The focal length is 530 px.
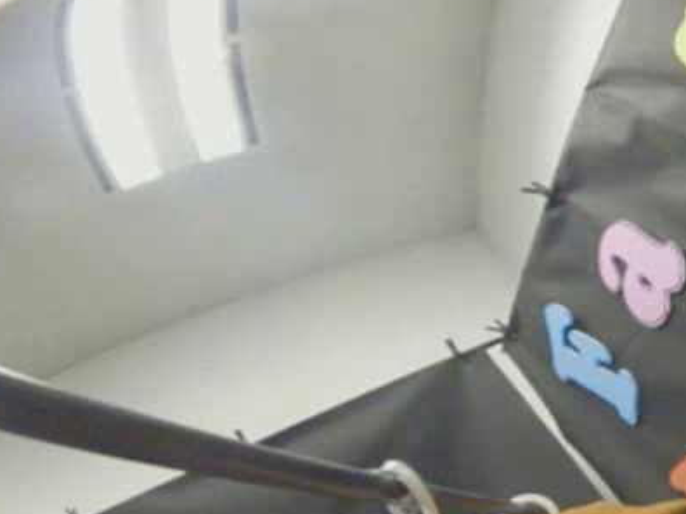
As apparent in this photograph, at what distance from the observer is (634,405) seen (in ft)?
2.692

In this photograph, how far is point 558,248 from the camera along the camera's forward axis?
102.1 cm

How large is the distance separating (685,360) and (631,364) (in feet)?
0.439

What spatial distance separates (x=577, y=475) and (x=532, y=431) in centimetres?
16.2

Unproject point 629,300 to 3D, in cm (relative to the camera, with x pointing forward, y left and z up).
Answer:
(82.1, -49.6, -7.1)

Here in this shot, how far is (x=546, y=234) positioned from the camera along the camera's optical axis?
1.055 meters

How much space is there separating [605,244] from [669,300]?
6.91 inches

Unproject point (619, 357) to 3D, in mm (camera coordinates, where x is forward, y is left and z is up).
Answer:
(863, -515, -202)

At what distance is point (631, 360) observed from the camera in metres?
0.835

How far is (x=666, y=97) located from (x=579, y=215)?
351 millimetres

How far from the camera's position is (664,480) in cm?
72.8

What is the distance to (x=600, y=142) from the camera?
811 millimetres

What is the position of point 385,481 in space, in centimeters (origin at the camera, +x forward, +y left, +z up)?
(25.5, -1.9, -13.4)

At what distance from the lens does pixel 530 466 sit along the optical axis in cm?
100.8

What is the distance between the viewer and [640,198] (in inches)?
29.33

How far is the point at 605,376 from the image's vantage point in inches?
35.07

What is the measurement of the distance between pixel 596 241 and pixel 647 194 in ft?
0.594
